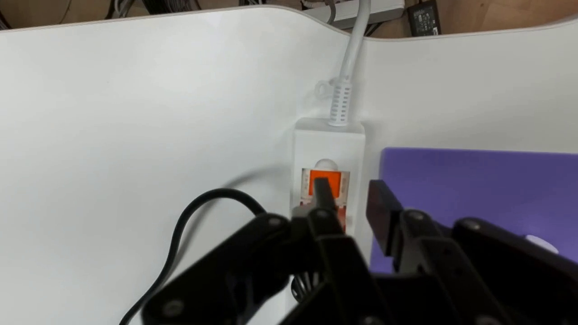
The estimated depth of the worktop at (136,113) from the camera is 27 centimeters.
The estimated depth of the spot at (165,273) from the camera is 31 centimeters.
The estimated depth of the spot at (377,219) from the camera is 15 centimeters.
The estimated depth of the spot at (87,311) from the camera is 35 centimeters.
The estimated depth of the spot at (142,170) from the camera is 29 centimeters.
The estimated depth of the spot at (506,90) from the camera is 23 centimeters.
